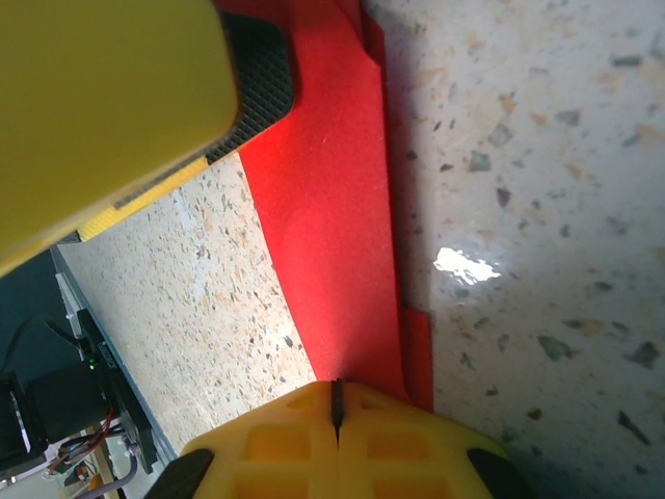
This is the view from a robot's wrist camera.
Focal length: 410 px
### At what distance from the camera does the surface at (374, 234) appear? Reply in plain English.
The camera is 70 millimetres from the surface at (374, 234).

### At what distance from the camera does the surface at (289, 361) appear? Reply in plain English.
The camera is 113 millimetres from the surface at (289, 361).

### At what distance from the camera does the surface at (277, 95) appear? Reply in plain English.
The camera is 75 millimetres from the surface at (277, 95).

### At what distance from the camera does the surface at (227, 150) appear? Reply in plain English.
The camera is 80 millimetres from the surface at (227, 150).

### At what distance from the camera does the surface at (189, 260) appear? Reply in plain English.
The camera is 153 millimetres from the surface at (189, 260).

### At what distance from the camera does the surface at (372, 257) appear? Reply in plain English.
The camera is 72 millimetres from the surface at (372, 257).

### Please determine how far apart the surface at (289, 361) and the surface at (189, 260) are. Reply in plain English.
It comes to 64 millimetres.

### how far is the surface at (277, 95) from the surface at (374, 234) in real life
Reply in plain English.
31 millimetres

